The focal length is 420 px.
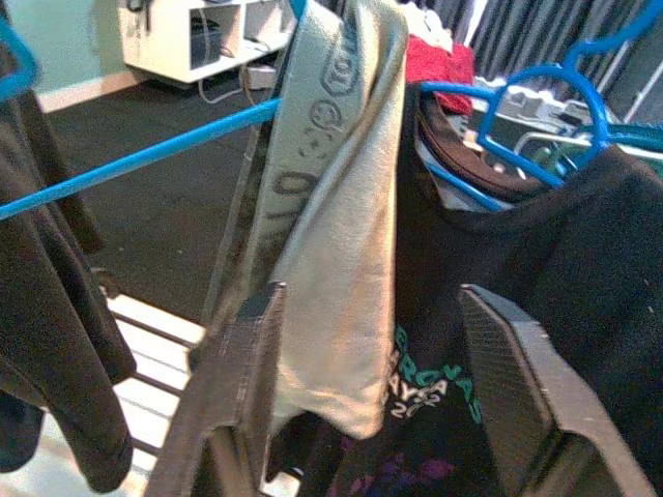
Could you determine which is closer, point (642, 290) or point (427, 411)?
point (642, 290)

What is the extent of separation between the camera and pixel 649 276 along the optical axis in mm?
206

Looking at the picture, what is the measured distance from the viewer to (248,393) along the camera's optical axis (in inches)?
2.84

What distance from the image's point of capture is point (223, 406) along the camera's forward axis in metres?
0.069

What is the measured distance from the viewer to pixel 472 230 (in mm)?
277

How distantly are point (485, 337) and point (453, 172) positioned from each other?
218 mm

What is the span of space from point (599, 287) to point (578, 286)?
0.010 meters

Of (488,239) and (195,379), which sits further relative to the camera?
(488,239)

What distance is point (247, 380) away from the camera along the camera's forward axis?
0.241ft

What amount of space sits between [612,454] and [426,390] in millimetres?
292

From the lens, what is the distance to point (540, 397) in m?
0.072

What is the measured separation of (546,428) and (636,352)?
0.185m

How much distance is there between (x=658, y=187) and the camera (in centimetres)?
20.4

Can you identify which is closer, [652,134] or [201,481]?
[201,481]

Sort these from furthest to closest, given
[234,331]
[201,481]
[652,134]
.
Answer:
1. [652,134]
2. [234,331]
3. [201,481]

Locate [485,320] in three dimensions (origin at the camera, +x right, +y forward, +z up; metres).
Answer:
(0.036, 0.098, -0.018)

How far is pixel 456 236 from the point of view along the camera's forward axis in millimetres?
287

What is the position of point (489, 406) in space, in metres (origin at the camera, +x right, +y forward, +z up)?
(0.035, 0.092, -0.036)

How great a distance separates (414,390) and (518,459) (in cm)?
28.5

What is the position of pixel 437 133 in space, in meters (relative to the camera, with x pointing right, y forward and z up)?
(0.077, 0.305, 0.080)

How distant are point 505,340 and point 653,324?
17.1cm

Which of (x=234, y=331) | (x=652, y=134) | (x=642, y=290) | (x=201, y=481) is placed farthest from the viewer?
(x=652, y=134)

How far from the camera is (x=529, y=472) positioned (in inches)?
2.94
